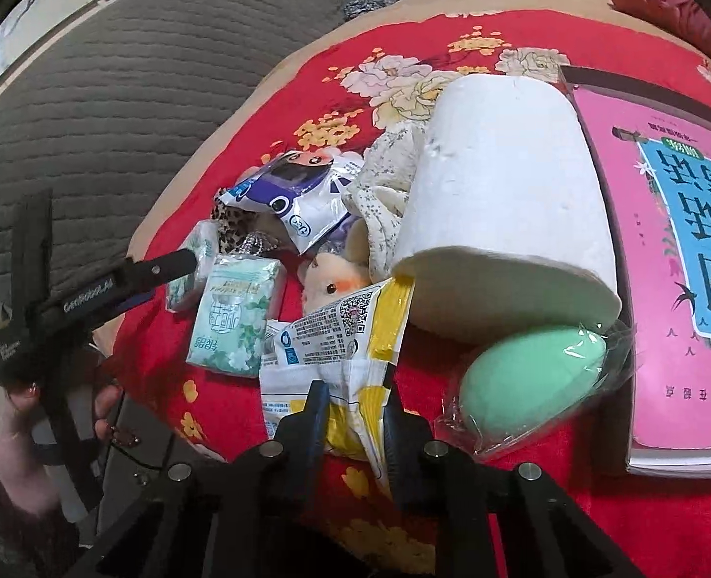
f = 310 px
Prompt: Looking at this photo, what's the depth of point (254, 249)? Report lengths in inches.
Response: 8.0

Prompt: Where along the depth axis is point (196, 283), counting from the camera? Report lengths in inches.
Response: 8.0

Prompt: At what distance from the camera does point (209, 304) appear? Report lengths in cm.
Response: 18.1

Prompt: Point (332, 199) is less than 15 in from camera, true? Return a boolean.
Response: True

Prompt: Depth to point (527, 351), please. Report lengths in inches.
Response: 3.4

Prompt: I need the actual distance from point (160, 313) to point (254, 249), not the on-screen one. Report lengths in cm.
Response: 14.7

